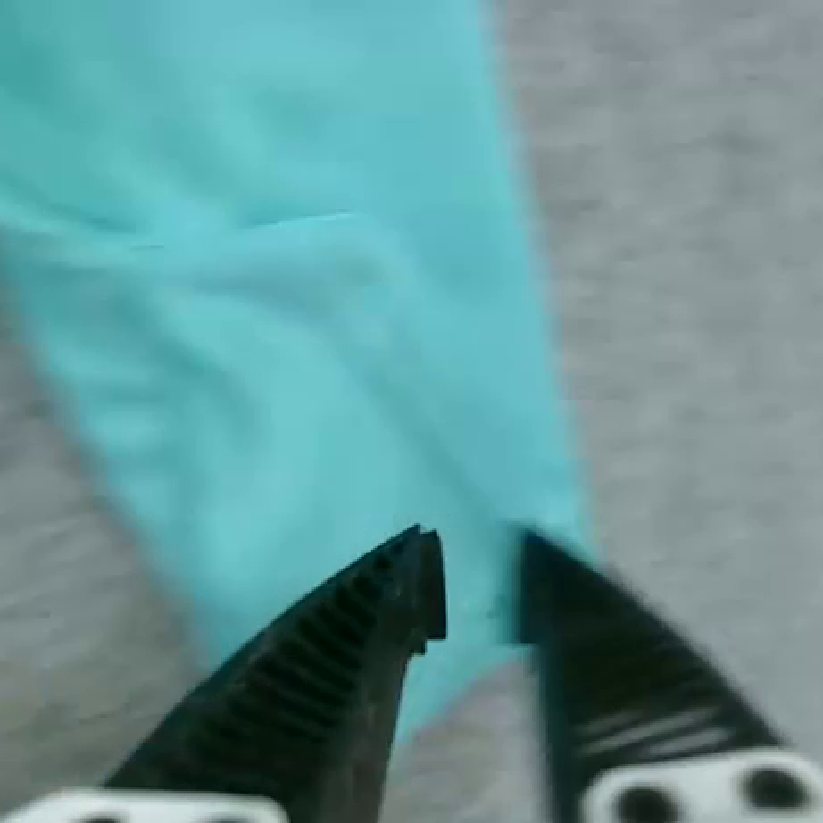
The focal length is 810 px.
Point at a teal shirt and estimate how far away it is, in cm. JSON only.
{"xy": [295, 357], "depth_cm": 18.6}
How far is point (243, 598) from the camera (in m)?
0.198
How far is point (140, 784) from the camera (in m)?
0.077
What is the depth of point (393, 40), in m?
0.175
